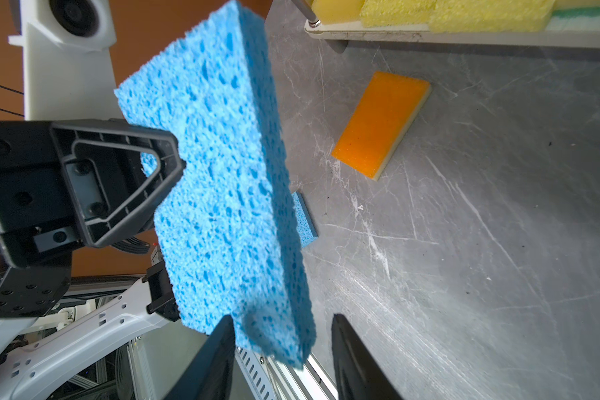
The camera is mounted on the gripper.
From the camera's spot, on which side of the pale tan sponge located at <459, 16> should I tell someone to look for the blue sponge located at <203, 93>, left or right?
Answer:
Left.
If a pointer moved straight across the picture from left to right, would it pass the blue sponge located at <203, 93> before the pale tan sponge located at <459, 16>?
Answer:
Yes.
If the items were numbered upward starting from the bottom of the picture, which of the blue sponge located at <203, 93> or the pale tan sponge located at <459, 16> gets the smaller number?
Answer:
The blue sponge.
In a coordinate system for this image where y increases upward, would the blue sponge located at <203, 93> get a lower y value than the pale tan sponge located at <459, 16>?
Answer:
Yes.
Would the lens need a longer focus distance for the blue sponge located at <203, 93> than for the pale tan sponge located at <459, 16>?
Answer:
No.
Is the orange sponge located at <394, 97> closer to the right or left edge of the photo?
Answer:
Right.
